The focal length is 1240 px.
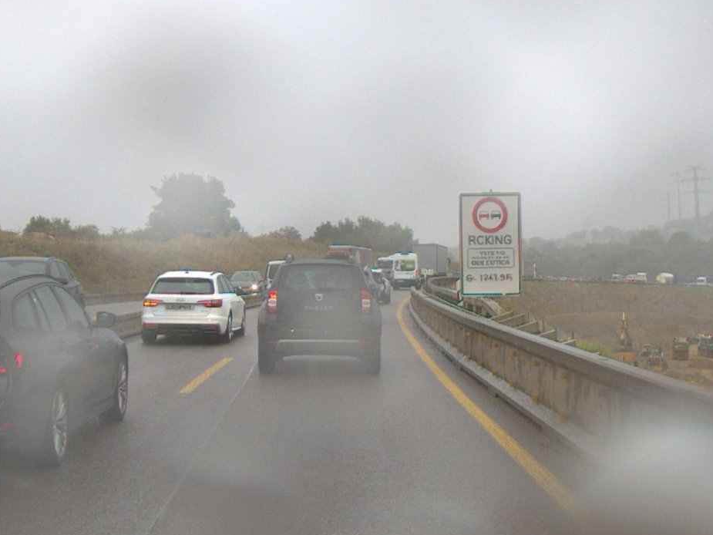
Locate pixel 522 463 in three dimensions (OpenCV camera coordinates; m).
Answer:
(3.34, 3.75, 25.00)

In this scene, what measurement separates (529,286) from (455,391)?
2.52 metres

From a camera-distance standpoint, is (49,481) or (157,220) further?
(157,220)

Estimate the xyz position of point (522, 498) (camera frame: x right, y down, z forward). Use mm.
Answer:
(3324, 4381, 24887)

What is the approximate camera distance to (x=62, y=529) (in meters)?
7.72

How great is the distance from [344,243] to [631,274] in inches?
229

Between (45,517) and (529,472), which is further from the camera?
(529,472)

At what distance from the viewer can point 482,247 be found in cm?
2538

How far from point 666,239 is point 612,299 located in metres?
1.56

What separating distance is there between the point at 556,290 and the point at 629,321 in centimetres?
155

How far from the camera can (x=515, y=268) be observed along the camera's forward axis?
2536 cm

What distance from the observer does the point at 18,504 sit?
790cm

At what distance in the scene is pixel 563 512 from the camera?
24676 mm

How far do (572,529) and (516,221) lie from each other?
5.95 meters

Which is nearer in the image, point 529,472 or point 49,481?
point 49,481

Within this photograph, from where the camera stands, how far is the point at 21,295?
815 cm

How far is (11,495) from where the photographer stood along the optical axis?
26.1 feet

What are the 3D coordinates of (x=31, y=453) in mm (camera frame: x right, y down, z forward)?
(-2164, 1181, 8261)

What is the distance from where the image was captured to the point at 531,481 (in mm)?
24933

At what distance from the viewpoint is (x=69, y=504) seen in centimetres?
817

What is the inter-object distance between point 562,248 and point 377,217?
3793 mm
